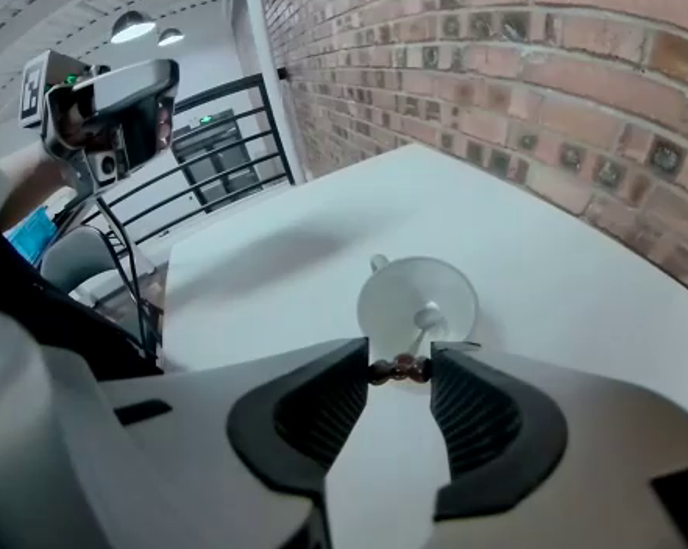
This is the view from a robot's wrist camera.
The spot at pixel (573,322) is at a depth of 7.2 inches.
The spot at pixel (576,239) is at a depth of 9.2 inches.
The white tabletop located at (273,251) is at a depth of 14.6 inches.
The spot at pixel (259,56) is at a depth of 40.6 inches.
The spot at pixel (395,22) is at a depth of 13.4 inches.
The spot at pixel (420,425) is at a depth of 7.3 inches.
